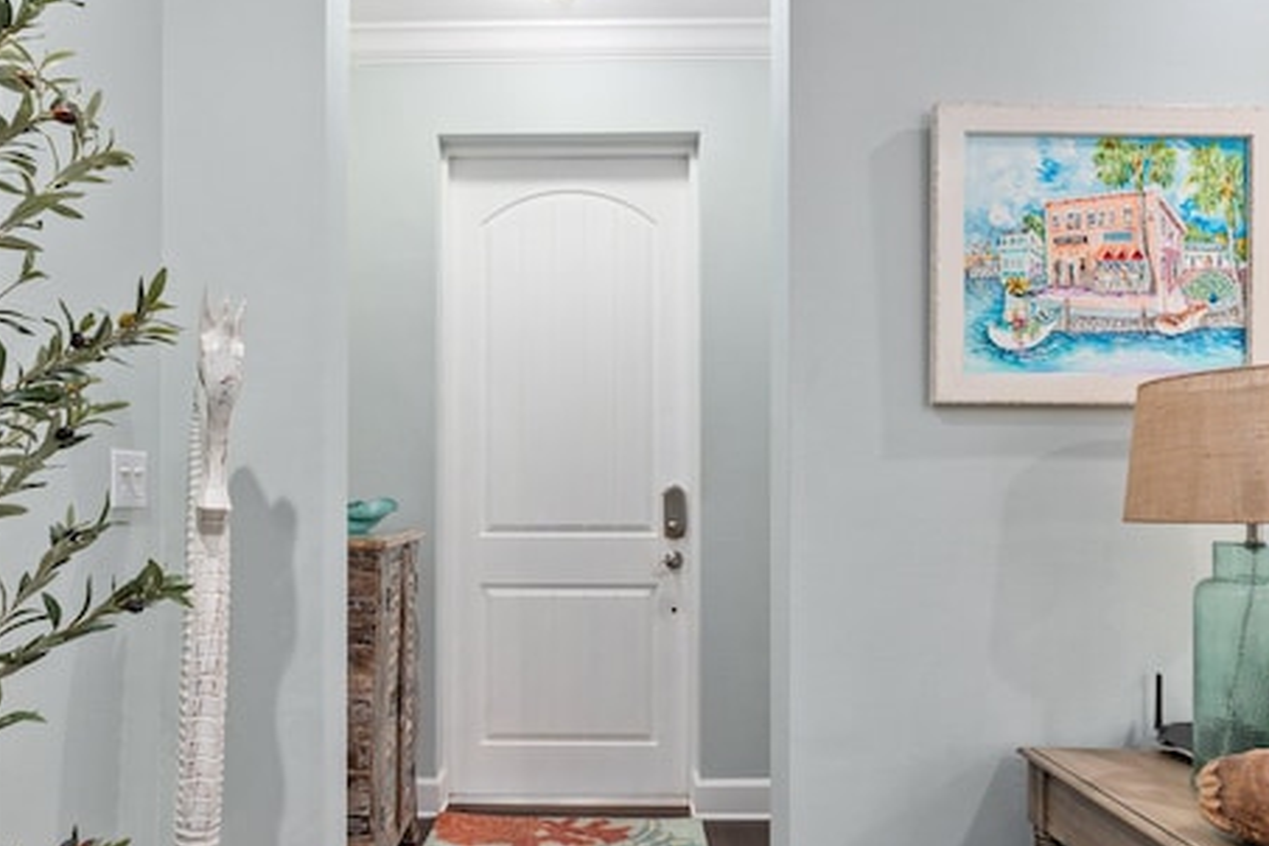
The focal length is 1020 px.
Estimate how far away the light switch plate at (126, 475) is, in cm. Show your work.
Endpoints: (128, 449), (128, 510)
Real size ≈ 12.3 cm
Apparent size = 510 − 449 = 61 px
Depth = focal length × real size / apparent size = 1020 × 12.3 / 61 = 205.7 cm
